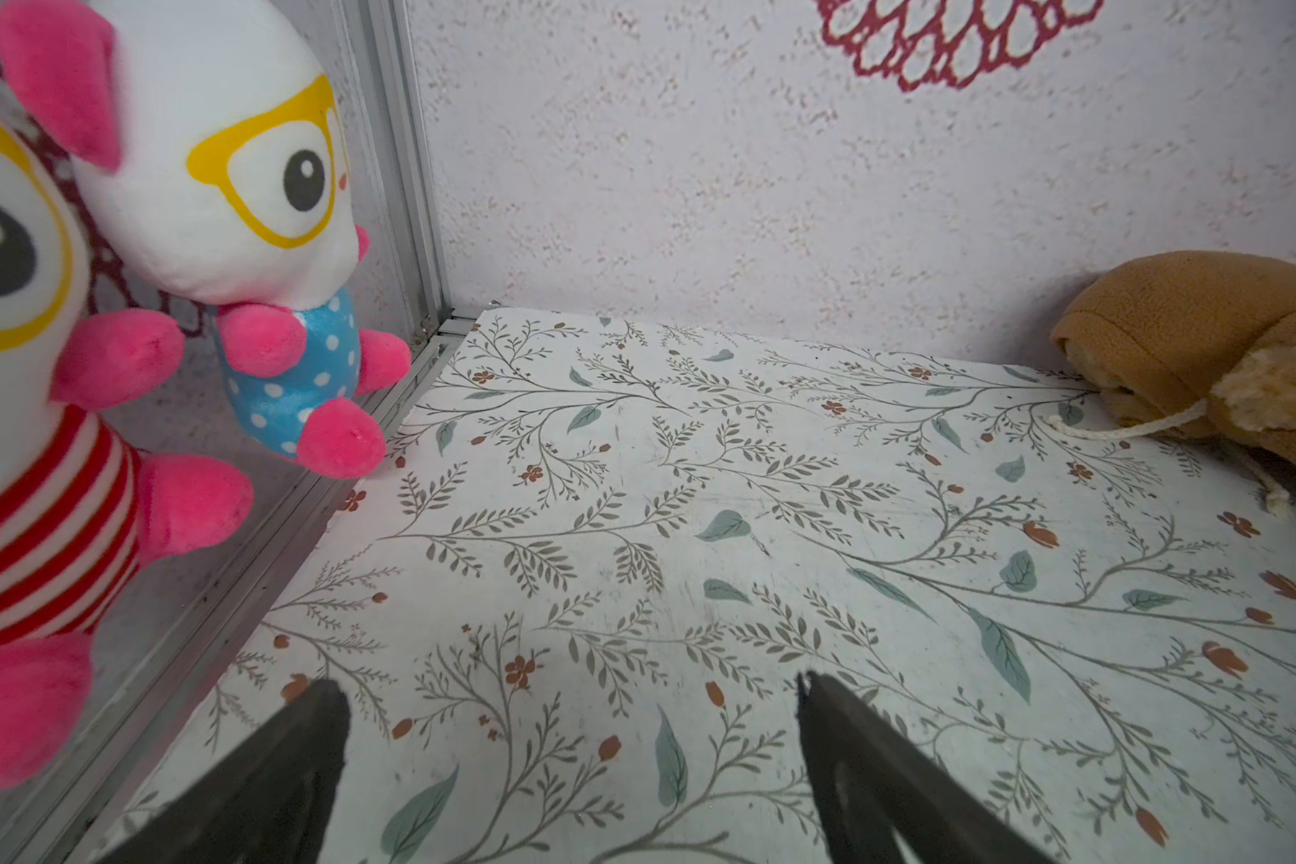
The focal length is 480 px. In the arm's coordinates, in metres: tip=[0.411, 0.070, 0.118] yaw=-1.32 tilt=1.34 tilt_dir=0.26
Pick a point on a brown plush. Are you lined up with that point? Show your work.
Brown plush: at (1135, 331)
Going straight down, the gripper lands at: (589, 851)
Gap right in the image ≈ 0.350 m
Gap up in the image ≈ 0.233 m
Image right, in the arm's axes = (cos(yaw), sin(yaw)) = (cos(-1.32), sin(-1.32)) = (0.248, -0.969)
Image up, in the arm's axes = (-sin(yaw), cos(yaw)) = (0.969, 0.248)
Move = gap right × image right + gap up × image up = 0.350 × (0.248, -0.969) + 0.233 × (0.969, 0.248) = (0.313, -0.281) m
New position = tip + move = (0.411, 0.070) + (0.313, -0.281) = (0.724, -0.211) m
Length of the move = √(0.313² + (-0.281)²) = 0.421 m
Lined up (within 0.02 m)? 0.421 ≥ 0.02, so no
